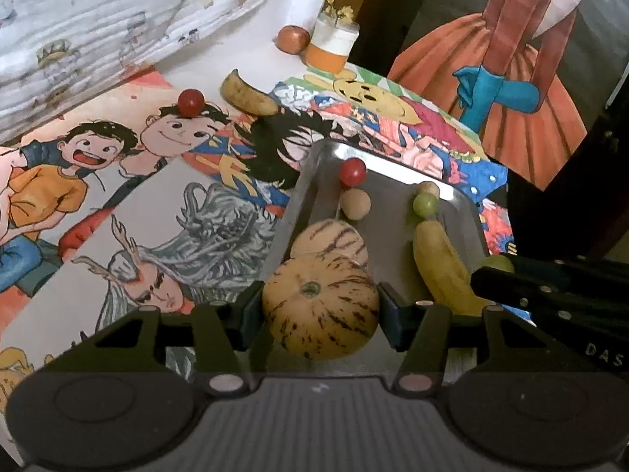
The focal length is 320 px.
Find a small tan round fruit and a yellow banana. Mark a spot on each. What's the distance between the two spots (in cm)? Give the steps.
Small tan round fruit: pixel (355, 204), depth ≈ 27.9 cm
Yellow banana: pixel (442, 271), depth ≈ 23.8 cm
Offset across the image ≈ 8.4 cm
Depth offset = 27.9 − 23.8 = 4.1 cm
Distance = √(offset across the image² + depth offset²) = √(8.4² + 4.1²) = 9.3 cm
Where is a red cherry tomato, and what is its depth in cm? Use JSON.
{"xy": [190, 103], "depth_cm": 31.0}
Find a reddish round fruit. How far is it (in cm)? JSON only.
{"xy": [293, 38], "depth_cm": 56.8}
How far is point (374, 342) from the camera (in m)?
0.204
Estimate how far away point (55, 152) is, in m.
0.211
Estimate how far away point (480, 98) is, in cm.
76.3
